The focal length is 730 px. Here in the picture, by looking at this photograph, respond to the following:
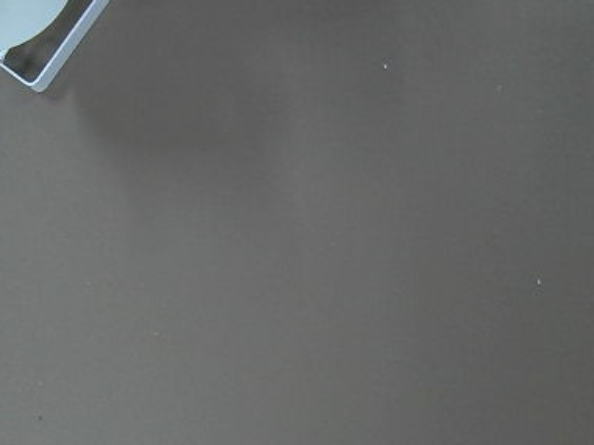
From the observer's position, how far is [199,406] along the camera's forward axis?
0.387 metres

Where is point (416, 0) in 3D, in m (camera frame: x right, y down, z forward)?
(0.062, -0.117, 0.406)

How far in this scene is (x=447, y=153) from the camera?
400 millimetres

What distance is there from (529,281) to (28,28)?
0.276 metres

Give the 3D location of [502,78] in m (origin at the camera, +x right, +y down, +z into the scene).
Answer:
(0.107, -0.075, 0.404)

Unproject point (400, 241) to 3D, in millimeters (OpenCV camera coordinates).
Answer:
(55, 10, 396)

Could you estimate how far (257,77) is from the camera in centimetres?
40.2

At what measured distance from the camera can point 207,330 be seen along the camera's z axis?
390 mm

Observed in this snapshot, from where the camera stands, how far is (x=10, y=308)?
0.389 meters

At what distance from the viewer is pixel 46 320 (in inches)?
15.32

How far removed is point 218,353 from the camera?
1.278 ft

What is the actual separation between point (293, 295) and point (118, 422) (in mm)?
119

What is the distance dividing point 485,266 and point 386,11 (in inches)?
5.71

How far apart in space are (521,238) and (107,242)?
0.221 meters

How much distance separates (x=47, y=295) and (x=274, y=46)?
185mm

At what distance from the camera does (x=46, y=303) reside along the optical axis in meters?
0.390

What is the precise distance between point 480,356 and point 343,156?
0.422ft

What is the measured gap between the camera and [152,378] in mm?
388
